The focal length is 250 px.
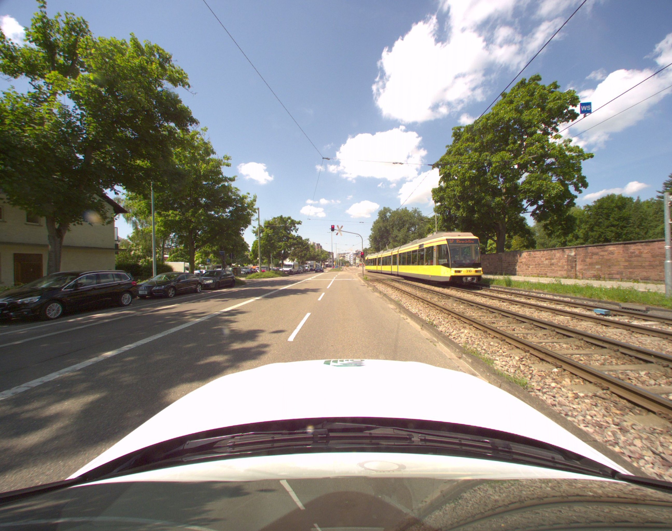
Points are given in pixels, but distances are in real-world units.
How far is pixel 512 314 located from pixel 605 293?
14.4ft

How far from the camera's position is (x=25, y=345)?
534cm

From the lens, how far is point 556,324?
19.1ft

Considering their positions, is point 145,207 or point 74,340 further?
point 145,207

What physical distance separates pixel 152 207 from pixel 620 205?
8480cm

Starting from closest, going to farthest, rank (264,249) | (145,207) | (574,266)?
(574,266) → (145,207) → (264,249)

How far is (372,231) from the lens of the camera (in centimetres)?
7609

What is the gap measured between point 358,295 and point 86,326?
1003 cm

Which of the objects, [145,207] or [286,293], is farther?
[145,207]

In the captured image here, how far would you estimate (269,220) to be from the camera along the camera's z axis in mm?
42052

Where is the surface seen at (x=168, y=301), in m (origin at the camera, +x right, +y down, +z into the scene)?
(-8.81, 1.89, 12.87)

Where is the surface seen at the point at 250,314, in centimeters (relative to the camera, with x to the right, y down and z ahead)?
(-284, 159, 793)

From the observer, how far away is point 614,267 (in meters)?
13.5

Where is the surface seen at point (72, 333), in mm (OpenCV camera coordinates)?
(-6570, 1680, 6166)

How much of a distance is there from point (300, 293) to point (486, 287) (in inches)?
432

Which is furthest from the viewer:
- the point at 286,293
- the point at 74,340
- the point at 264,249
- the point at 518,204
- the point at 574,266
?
the point at 264,249

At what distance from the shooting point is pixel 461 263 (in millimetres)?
16682

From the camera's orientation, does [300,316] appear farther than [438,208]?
No

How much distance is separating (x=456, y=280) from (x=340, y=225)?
1837cm

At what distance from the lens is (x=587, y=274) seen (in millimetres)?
15067

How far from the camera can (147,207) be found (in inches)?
733

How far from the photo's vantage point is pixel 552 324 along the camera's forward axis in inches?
224

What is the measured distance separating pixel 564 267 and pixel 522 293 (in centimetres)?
782
